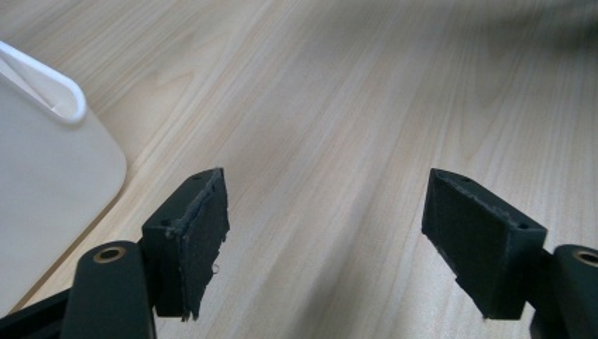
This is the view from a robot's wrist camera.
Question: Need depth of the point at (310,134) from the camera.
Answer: 17.0 centimeters

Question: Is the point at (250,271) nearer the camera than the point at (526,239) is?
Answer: no

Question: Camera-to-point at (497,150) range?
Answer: 16.4 centimeters

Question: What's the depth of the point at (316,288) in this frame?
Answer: 13.2 centimeters

